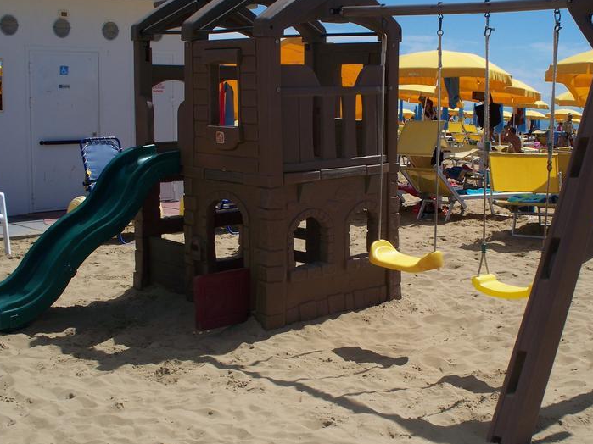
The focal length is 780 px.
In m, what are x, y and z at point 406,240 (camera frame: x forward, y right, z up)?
(9.11, 1.29, -0.21)

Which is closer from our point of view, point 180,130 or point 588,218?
point 588,218

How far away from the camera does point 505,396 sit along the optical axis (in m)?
3.90

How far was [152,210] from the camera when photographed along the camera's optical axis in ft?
22.4

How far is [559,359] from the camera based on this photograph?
16.9ft

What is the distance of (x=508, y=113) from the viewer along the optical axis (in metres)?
42.5

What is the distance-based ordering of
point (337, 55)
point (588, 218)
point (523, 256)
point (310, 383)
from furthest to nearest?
point (523, 256) > point (337, 55) > point (310, 383) > point (588, 218)

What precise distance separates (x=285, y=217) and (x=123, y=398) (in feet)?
5.66

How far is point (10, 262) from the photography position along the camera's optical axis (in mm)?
7870

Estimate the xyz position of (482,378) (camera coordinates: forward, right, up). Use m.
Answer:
(4.86, 1.16, -0.98)

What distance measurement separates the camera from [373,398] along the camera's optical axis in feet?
14.8

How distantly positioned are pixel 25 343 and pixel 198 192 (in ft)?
5.33

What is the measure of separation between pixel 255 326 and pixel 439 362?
1360mm

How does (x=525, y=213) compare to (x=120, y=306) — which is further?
(x=525, y=213)

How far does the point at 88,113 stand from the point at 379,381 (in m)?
7.41

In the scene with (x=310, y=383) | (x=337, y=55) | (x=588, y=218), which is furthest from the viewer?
(x=337, y=55)

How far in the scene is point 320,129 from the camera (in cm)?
585

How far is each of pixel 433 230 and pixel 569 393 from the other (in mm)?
5360

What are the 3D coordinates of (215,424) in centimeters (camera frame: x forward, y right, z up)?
(418, -42, -106)

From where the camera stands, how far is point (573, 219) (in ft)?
13.0

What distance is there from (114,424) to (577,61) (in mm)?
9661

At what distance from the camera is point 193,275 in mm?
6252
